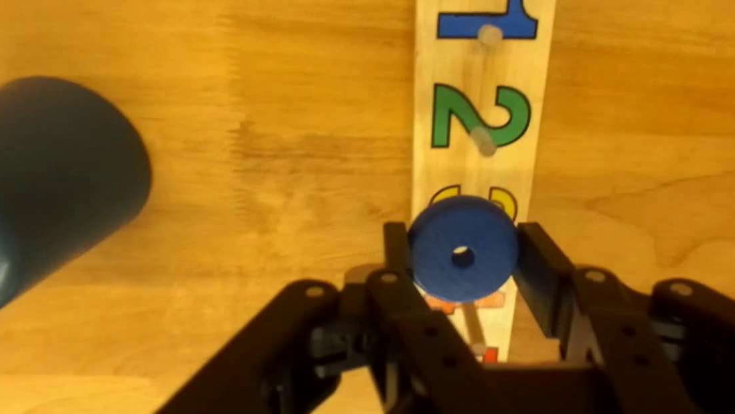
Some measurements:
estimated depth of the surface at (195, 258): 25 cm
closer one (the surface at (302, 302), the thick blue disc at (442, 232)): the surface at (302, 302)
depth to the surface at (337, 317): 12 cm
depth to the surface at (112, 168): 20 cm
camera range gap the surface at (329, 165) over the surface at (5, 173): 7 cm
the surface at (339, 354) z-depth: 12 cm
